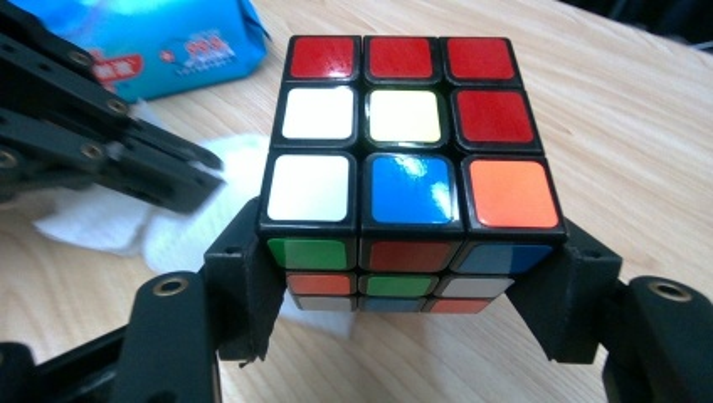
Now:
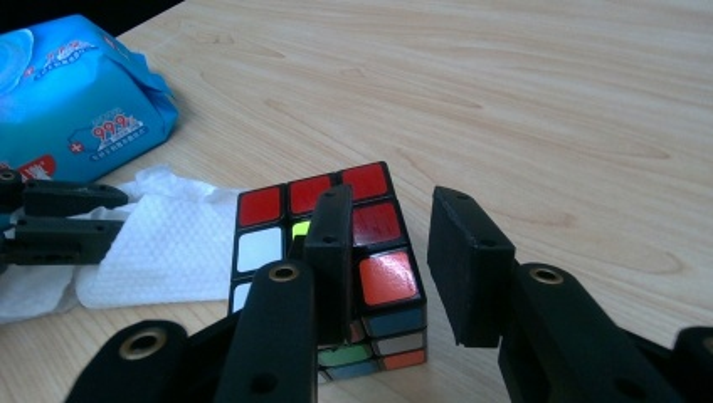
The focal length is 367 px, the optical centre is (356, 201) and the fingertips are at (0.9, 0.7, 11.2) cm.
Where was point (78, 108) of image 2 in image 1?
[185, 19]
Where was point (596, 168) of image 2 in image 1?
[683, 222]
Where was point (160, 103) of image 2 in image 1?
[253, 38]
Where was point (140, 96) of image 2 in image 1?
[240, 25]
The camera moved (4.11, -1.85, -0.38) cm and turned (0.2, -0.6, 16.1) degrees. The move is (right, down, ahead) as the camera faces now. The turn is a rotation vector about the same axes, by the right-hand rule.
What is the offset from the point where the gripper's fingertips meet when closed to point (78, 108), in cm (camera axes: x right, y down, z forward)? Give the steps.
In image 1: (185, 19)
Lens distortion: small
With the camera's turn undone = (185, 19) rotated by (-0.2, 0.6, -16.1) degrees = (147, 75)
Parallax in x = 147 - 78 = 69 px
Pixels from centre = 147 - 356 = -209 px
Depth = (focal length × move right - pixels from centre × move ahead) / parallax = (367 × 4.11 - (-209) × (-0.38)) / 69 = (1508.37 - 79.42) / 69 = 1428.95 / 69 = 20.7 cm
Right of the camera ≈ -15.9 cm
Down from the camera ≈ -5.3 cm
From the fingertips = (right, down, depth) - fingertips = (-15.9, -5.3, 20.7) - (0.9, 0.7, 11.2) = (-16.8, -6.0, 9.5) cm
Between the fingers? no
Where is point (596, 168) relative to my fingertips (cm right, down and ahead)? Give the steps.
In image 1: (683, 222)
Lens distortion: small
With the camera's turn undone = (683, 222) rotated by (-0.2, 0.6, -16.1) degrees = (683, 131)
Parallax in x = 683 - 596 = 87 px
Pixels from centre = 683 - 356 = 327 px
Depth = (focal length × move right - pixels from centre × move ahead) / parallax = (367 × 4.11 - 327 × (-0.38)) / 87 = (1508.37 - (-124.26)) / 87 = 1632.63 / 87 = 18.8 cm
Right of the camera ≈ 12.5 cm
Down from the camera ≈ -1.7 cm
From the fingertips = (right, down, depth) - fingertips = (12.5, -1.7, 18.8) - (0.9, 0.7, 11.2) = (11.6, -2.4, 7.6) cm
Between the fingers? no
